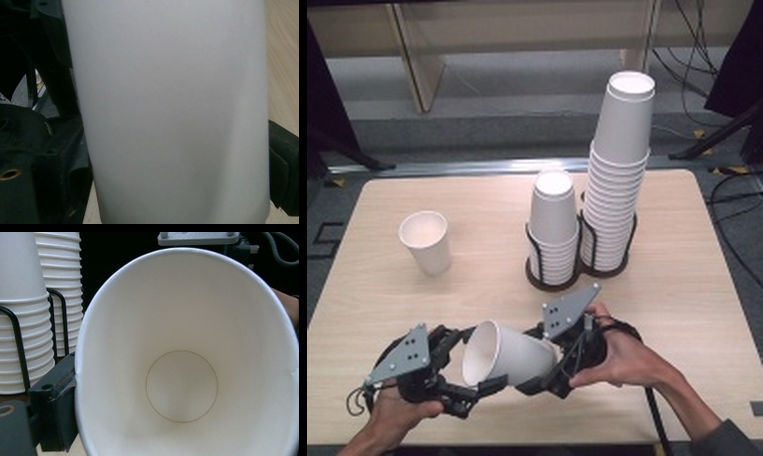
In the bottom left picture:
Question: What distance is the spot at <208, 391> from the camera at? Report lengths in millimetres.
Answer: Its depth is about 129 mm.

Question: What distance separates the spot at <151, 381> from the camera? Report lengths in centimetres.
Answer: Roughly 13.7 cm from the viewpoint.

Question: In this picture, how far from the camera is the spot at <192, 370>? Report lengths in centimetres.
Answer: It's about 13.1 cm away.

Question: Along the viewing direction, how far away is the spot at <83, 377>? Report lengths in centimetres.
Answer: 7.5 cm.

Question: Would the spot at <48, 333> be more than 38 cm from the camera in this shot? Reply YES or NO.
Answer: NO

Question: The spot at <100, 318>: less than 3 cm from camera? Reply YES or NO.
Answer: NO

